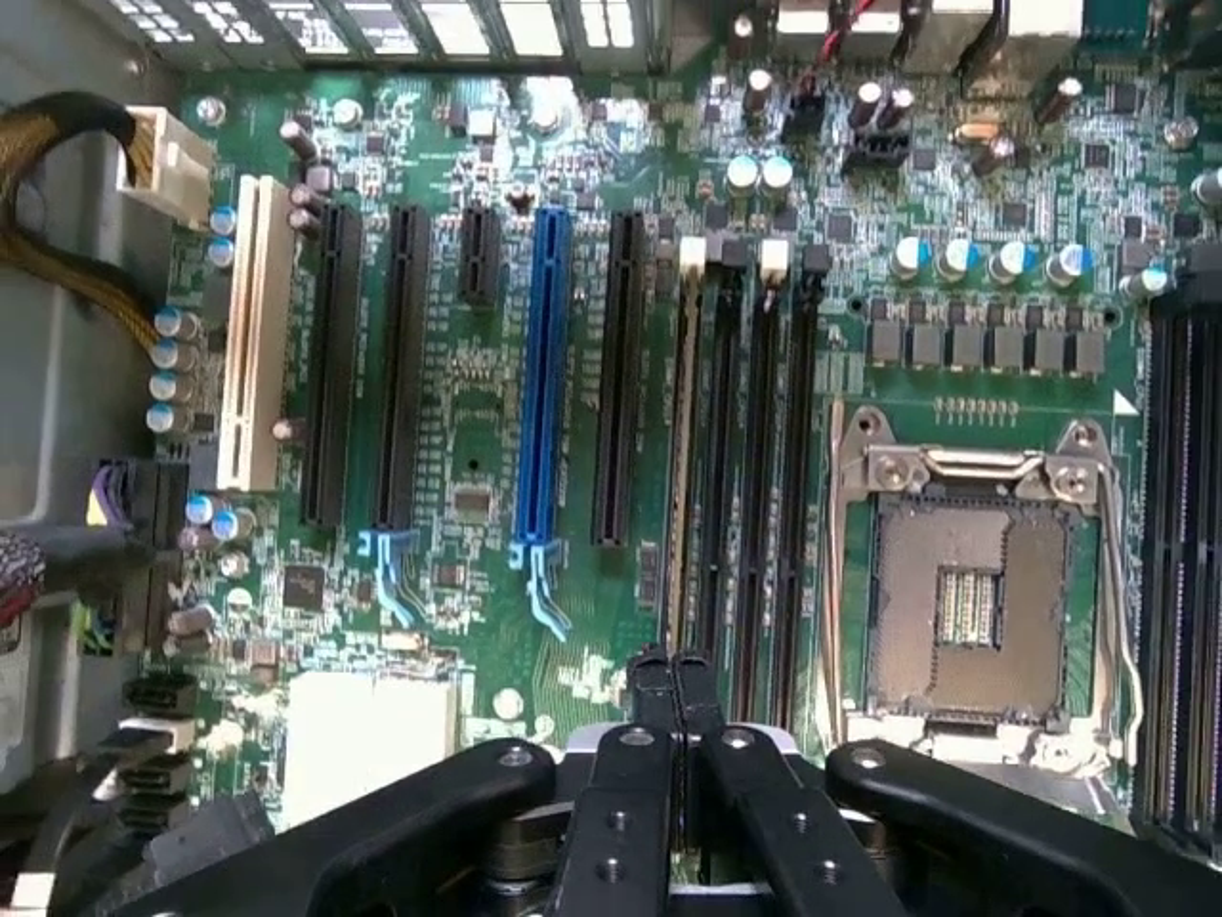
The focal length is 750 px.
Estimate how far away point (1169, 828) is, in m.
0.188
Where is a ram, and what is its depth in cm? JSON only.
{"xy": [682, 449], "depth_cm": 20.4}
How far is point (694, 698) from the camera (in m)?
0.135
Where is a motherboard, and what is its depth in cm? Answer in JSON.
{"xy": [461, 419], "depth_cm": 21.3}
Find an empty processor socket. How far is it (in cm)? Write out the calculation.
Position in the image: (974, 585)
Endpoints: (961, 721), (975, 501)
Apparent size = √((975 - 961)² + (721 - 501)²) = 220 px
True size ≈ 5.8 cm
Depth = focal length × true size / apparent size = 750 × 5.8 / 220 = 19.8 cm
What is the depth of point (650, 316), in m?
0.209
